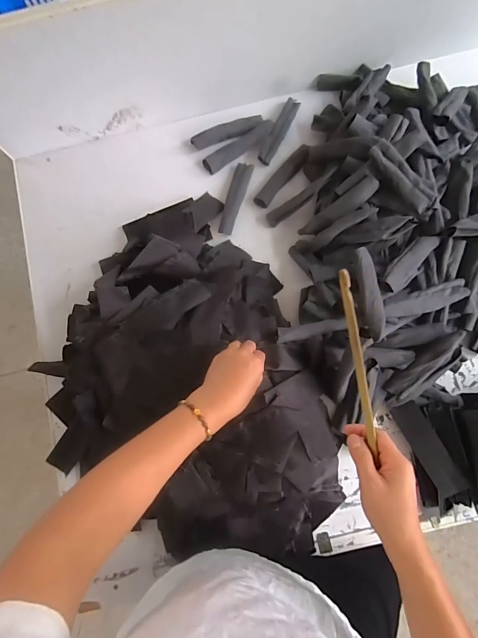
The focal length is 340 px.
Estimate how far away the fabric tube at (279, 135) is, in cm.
68.5
